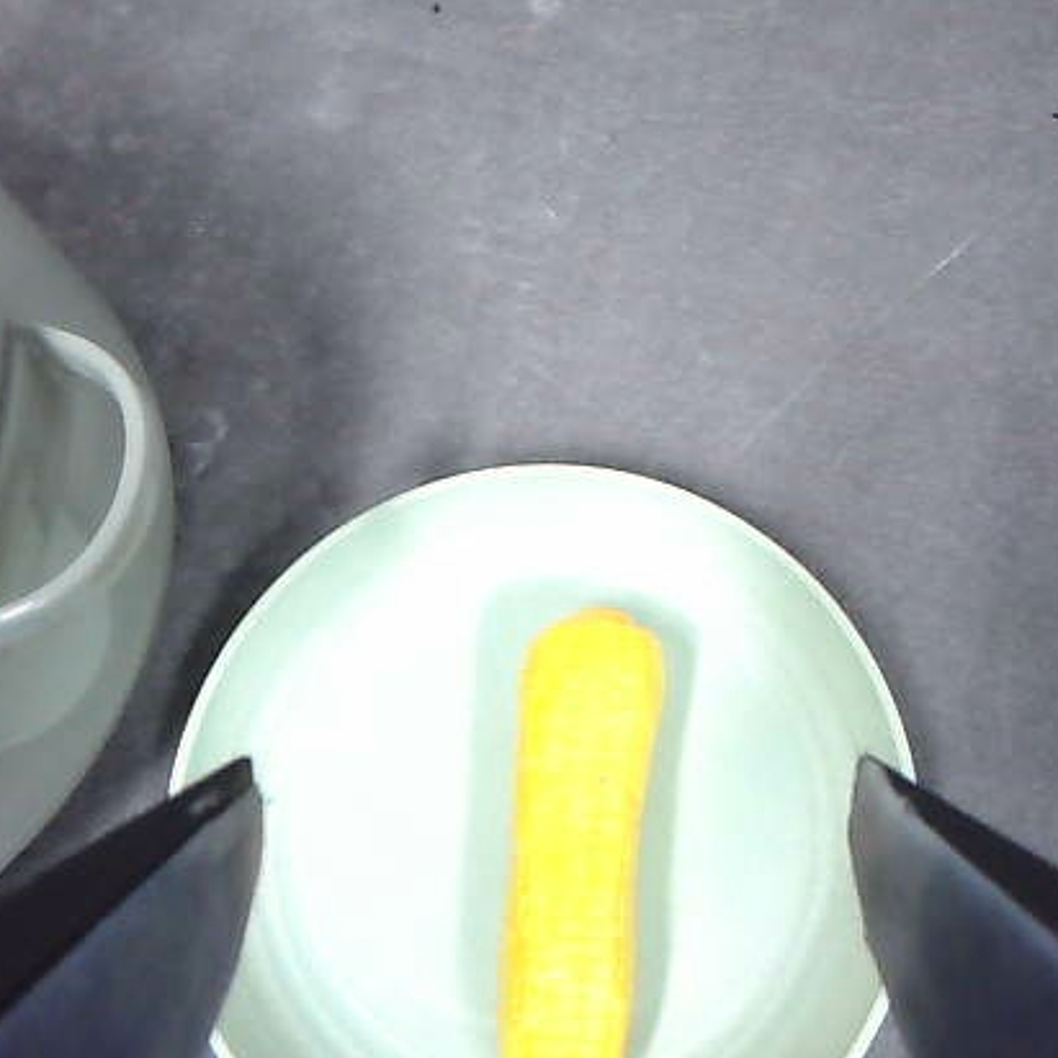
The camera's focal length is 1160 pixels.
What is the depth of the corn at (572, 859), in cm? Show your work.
Physical span ≈ 3.0 cm
Opposite edges: (515, 854), (633, 866)
Span in the image = √((633 - 515)² + (866 - 854)²) = 119 px
Distance = focal length · physical span / span in the image = 1160 · 3.0 / 119 = 29.2 cm
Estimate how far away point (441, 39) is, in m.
0.42
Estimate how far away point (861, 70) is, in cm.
41.1
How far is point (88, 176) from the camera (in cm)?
41.3
